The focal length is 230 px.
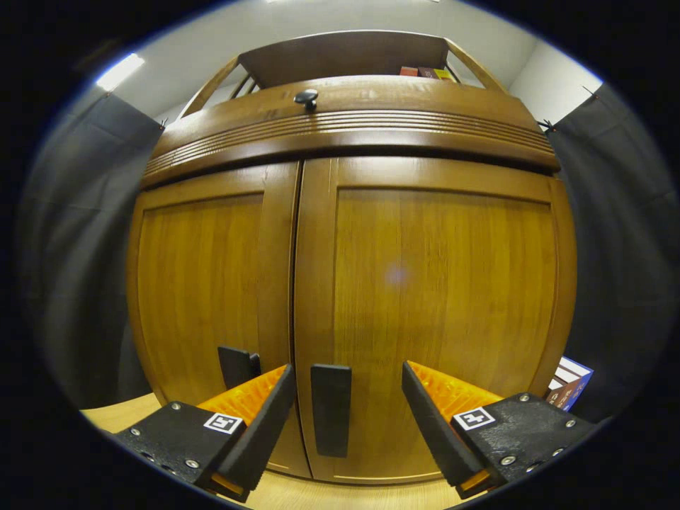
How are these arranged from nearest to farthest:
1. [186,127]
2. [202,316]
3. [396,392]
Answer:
[396,392] < [202,316] < [186,127]

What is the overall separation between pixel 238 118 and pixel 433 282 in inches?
12.83

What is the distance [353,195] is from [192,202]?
0.632 ft

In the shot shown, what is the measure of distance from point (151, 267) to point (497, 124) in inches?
19.01

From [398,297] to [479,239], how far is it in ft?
0.30

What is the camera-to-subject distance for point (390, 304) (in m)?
0.18

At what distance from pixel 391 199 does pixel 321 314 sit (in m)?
0.13

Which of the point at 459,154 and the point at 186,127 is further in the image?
the point at 186,127

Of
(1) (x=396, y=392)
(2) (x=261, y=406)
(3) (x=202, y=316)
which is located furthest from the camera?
(3) (x=202, y=316)

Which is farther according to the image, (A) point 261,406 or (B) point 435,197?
(B) point 435,197

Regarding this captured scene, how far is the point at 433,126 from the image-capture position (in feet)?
0.61

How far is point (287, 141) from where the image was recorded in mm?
209

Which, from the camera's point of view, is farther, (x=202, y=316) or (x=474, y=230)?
(x=202, y=316)

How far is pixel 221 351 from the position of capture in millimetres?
171

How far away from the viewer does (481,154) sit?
6.96 inches

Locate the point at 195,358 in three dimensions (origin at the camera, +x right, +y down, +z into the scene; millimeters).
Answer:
(-180, 143, 210)

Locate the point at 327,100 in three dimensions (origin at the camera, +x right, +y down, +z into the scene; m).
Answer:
(-0.015, -0.211, 0.213)

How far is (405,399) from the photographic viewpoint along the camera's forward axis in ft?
0.55

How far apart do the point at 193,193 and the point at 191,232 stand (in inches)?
2.23

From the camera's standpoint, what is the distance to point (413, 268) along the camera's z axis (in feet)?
0.59

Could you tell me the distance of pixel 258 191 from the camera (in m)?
0.21

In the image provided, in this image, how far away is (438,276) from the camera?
0.17 meters

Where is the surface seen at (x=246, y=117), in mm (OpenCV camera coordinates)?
(-125, -210, 230)
